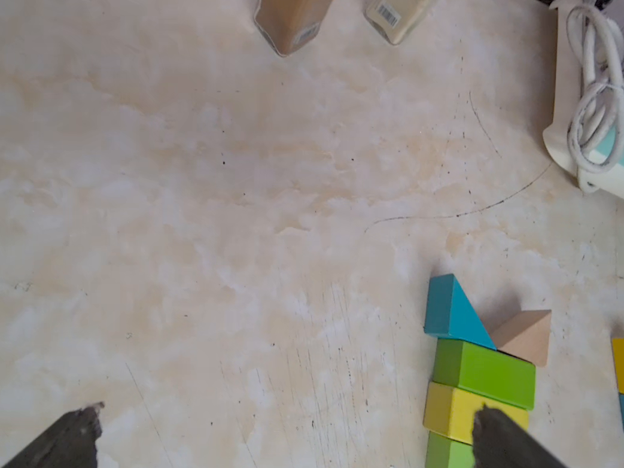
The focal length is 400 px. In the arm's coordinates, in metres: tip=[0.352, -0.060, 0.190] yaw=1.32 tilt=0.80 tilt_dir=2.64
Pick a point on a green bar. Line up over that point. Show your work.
Green bar: at (495, 375)
Spot straight below the gripper: (212, 373)
Offset right in the image: about 0.189 m
Offset up in the image: about -0.004 m
Image right, in the arm's axes = (cos(yaw), sin(yaw)) = (cos(1.32), sin(1.32)) = (0.248, 0.969)
Image up, in the arm's axes = (-sin(yaw), cos(yaw)) = (-0.969, 0.248)
Move = offset right * image right + offset up * image up = 0.189 * (0.248, 0.969) + (-0.004) * (-0.969, 0.248) = (0.051, 0.182) m
Target = tip + move = (0.352, -0.060) + (0.051, 0.182) = (0.403, 0.122) m
Length of the move = sqrt(0.051^2 + 0.182^2) = 0.189 m
Lined up to begin with (within 0.02 m)? 0.189 >= 0.02, so no
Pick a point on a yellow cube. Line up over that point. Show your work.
Yellow cube: at (450, 405)
Spot straight below the gripper: (212, 373)
Offset right in the image: about 0.154 m
Offset up in the image: about -0.020 m
Image right, in the arm's axes = (cos(yaw), sin(yaw)) = (cos(1.32), sin(1.32)) = (0.248, 0.969)
Image up, in the arm's axes = (-sin(yaw), cos(yaw)) = (-0.969, 0.248)
Move = offset right * image right + offset up * image up = 0.154 * (0.248, 0.969) + (-0.020) * (-0.969, 0.248) = (0.058, 0.144) m
Target = tip + move = (0.352, -0.060) + (0.058, 0.144) = (0.410, 0.084) m
Length of the move = sqrt(0.058^2 + 0.144^2) = 0.155 m
Lined up to begin with (within 0.02 m)? 0.155 >= 0.02, so no
